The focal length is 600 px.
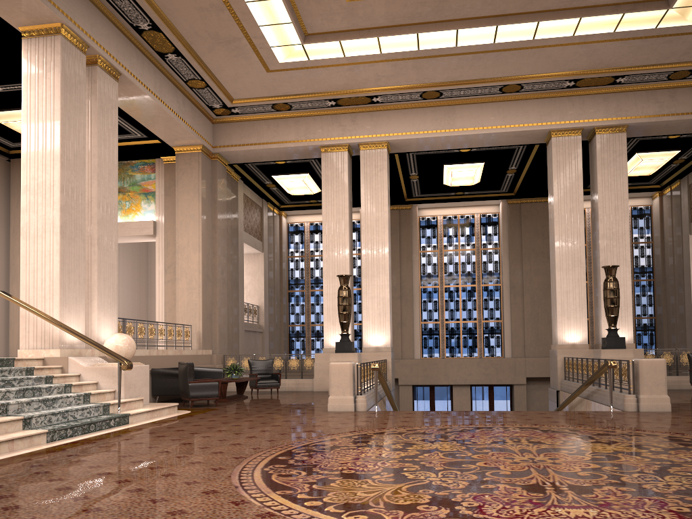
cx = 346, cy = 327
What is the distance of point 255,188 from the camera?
19485 mm

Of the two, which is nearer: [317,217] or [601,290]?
[601,290]

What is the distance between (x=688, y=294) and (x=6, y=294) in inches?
733

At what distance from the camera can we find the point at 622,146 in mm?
14390

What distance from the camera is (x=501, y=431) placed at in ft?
23.6

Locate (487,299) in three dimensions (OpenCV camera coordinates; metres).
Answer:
(5.22, -1.04, 21.94)

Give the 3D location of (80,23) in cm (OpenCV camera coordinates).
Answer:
(-446, -512, 1001)

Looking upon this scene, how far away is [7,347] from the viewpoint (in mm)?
16187

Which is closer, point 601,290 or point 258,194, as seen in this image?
point 601,290

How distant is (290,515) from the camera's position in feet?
11.9

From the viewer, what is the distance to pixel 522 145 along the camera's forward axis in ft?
51.4

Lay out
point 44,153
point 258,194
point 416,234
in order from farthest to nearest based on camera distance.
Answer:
point 416,234, point 258,194, point 44,153

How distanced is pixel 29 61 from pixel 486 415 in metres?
9.23

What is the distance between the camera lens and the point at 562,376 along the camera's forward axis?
14121 mm

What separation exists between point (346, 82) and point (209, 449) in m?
10.7

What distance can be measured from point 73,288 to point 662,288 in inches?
734

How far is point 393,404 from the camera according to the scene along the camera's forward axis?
518 inches

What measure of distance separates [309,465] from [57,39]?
8550 millimetres

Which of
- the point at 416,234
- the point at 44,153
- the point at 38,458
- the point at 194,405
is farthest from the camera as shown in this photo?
the point at 416,234

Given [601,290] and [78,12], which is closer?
[78,12]

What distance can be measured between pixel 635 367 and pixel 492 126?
25.6 feet

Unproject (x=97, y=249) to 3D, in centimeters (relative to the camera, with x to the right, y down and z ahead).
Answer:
(-441, -140, 1056)

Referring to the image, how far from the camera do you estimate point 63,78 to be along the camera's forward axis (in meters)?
9.70
